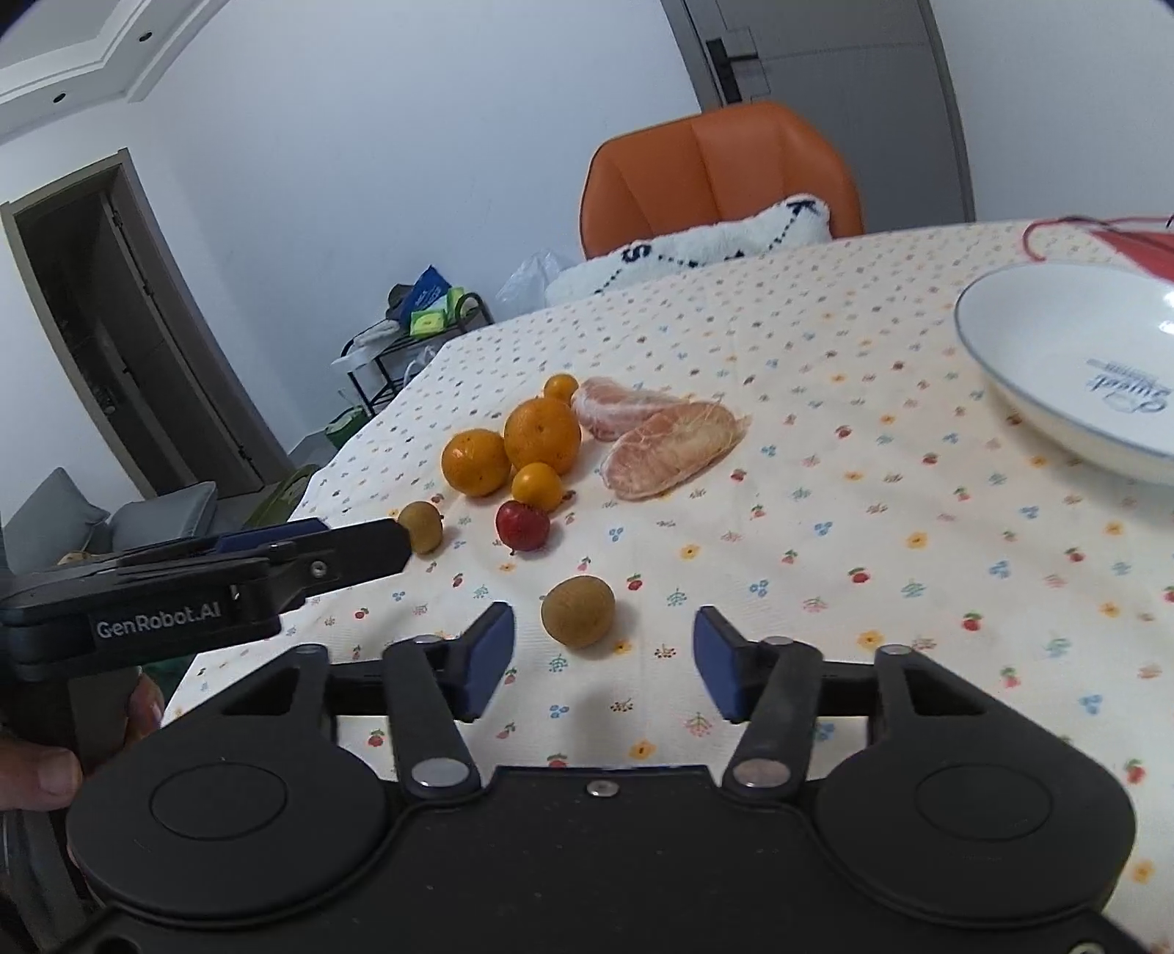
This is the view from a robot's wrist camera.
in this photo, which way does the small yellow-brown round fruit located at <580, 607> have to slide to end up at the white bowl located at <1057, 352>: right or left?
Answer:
right
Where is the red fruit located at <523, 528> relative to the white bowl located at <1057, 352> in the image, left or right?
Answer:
left
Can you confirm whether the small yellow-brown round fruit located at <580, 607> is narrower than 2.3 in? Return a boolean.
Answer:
true
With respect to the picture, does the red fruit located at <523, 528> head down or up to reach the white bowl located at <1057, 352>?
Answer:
up
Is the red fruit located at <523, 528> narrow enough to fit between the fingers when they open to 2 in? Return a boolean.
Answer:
true
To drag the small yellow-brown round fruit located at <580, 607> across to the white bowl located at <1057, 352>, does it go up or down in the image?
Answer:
up
